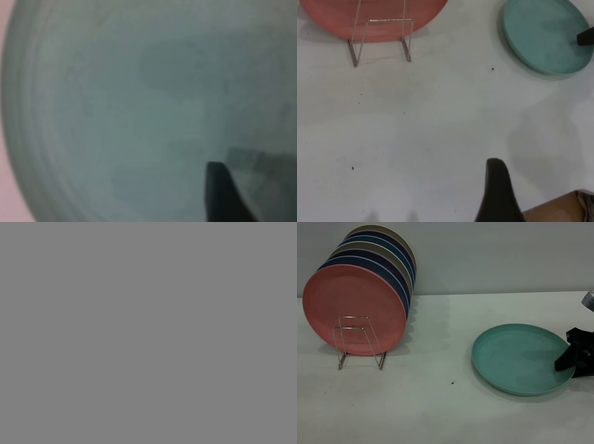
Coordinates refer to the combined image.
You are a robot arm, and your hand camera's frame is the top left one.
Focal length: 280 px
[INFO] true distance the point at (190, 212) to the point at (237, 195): 56 mm.
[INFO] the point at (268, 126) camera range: 123 mm.
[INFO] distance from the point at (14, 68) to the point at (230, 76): 160 mm.
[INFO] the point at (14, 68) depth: 211 mm.
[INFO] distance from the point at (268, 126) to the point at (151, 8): 82 mm.
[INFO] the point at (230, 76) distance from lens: 129 mm.
